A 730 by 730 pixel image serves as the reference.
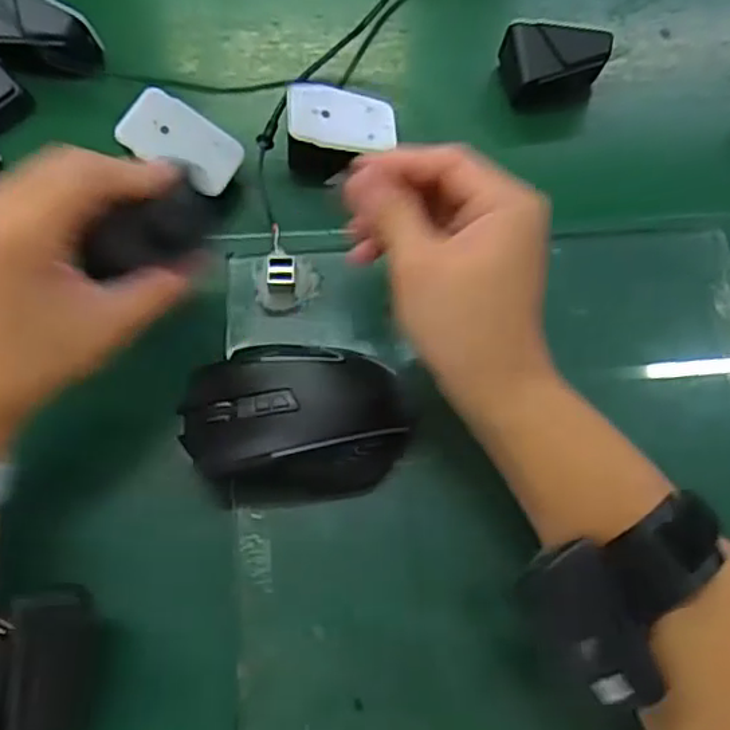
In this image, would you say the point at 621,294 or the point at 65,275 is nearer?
the point at 65,275

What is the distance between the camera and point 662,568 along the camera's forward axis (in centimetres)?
32.0

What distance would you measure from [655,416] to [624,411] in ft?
0.059

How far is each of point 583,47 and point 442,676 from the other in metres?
0.390

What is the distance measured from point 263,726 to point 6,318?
225 mm

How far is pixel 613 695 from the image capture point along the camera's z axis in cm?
30.9

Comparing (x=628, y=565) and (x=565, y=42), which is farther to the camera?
(x=565, y=42)

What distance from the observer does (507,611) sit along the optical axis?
384mm

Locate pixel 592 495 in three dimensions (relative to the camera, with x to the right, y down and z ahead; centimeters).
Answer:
(9.9, 5.7, 33.3)

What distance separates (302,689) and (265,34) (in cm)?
41.7

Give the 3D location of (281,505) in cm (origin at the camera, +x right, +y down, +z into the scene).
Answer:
(-4.4, 7.3, 40.2)

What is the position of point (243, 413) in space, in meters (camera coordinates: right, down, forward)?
(-0.060, 0.024, 0.377)

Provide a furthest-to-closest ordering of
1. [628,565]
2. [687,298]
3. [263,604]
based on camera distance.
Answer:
1. [687,298]
2. [263,604]
3. [628,565]

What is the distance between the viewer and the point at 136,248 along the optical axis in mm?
355

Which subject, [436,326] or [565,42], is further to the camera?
[565,42]

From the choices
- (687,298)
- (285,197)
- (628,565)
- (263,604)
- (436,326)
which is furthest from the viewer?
(285,197)

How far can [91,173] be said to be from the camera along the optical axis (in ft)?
1.088

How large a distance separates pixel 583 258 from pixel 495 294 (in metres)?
0.165

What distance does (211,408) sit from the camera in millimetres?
386

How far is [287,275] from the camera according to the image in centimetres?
42.2

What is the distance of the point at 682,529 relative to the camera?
1.079 feet

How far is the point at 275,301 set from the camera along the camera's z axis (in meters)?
0.437

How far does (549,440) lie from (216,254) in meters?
0.220
